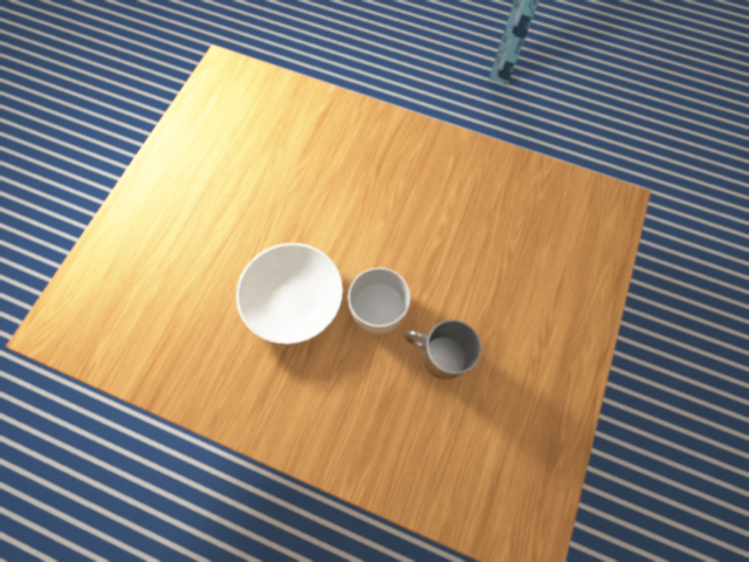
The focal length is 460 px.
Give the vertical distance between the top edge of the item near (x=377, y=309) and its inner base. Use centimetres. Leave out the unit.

6.6

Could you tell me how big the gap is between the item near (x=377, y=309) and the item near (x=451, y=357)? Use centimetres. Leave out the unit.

2.2

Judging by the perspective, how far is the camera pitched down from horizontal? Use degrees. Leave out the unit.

70

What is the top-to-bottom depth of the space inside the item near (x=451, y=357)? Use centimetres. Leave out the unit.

10.0

